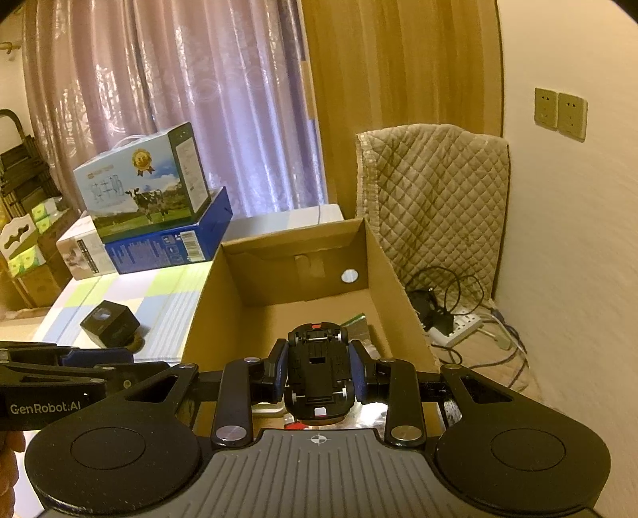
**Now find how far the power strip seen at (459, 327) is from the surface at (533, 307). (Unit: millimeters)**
roughly 213 millimeters

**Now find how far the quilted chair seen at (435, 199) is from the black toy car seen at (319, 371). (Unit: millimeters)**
roughly 658 millimeters

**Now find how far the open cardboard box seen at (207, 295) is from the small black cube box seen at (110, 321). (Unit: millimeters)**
roughly 230 millimeters

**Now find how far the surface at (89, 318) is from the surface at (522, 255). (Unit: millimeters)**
roughly 985 millimeters

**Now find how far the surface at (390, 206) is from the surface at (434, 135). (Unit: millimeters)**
roughly 203 millimeters

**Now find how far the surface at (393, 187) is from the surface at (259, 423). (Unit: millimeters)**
roughly 565 millimeters

